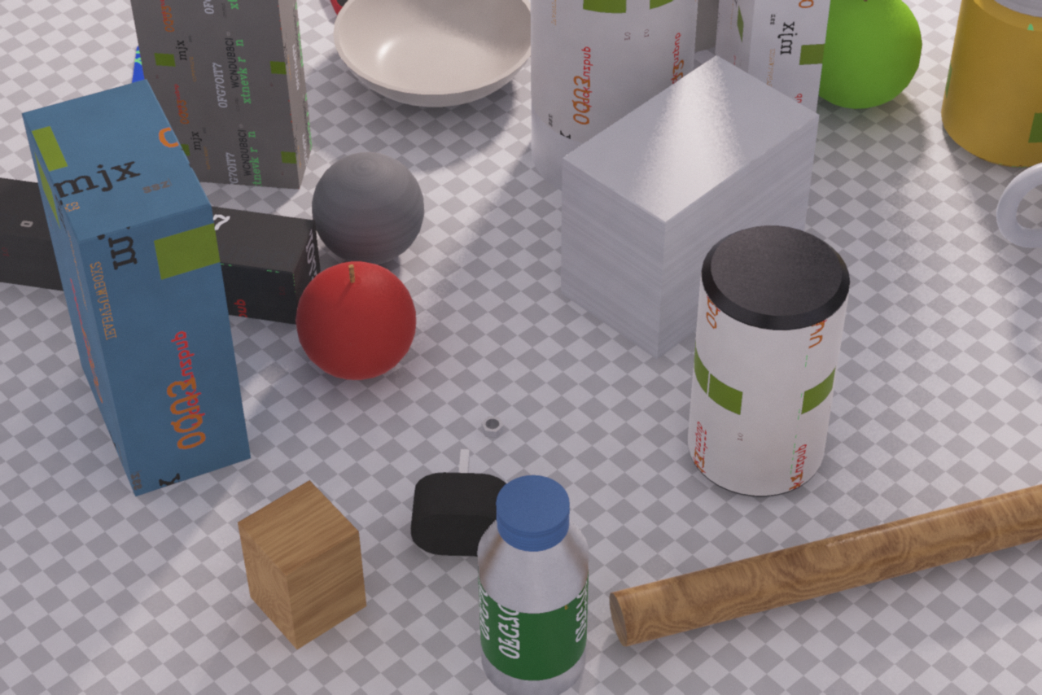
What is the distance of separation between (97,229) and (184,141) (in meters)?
0.258

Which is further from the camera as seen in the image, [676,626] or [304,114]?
[304,114]

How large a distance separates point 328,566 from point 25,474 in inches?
7.31

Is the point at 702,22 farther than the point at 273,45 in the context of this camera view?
Yes

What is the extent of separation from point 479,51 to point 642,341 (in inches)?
10.11

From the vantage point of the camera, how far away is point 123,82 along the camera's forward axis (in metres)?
1.187

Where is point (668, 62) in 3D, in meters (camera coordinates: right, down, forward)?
(0.077, -0.149, 1.054)

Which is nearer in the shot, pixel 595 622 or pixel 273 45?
pixel 595 622

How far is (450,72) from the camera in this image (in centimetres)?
118.4

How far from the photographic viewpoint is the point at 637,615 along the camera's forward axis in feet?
2.918

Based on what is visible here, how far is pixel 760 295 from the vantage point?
2.910 ft

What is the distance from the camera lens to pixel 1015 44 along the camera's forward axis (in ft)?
3.495

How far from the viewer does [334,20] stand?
1.226 meters

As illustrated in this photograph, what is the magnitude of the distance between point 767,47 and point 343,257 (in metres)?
0.248

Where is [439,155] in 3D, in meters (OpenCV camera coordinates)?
(-0.046, -0.108, 1.140)

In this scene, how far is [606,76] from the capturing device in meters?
1.048

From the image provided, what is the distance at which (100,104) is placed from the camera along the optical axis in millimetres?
910
